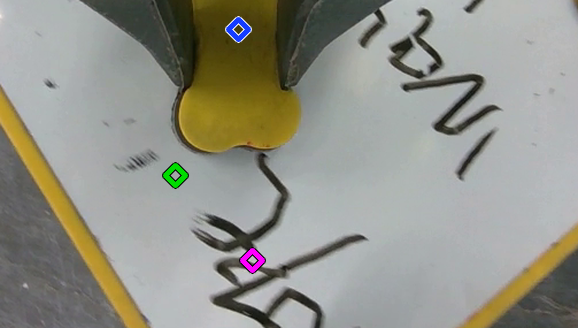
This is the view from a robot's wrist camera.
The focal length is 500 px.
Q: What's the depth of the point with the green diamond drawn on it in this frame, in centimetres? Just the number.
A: 15.1
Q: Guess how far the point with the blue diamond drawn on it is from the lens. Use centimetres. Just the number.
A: 14.0
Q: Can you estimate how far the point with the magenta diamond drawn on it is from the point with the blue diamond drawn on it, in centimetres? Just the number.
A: 7.0
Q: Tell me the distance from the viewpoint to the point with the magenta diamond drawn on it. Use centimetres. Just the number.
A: 15.6
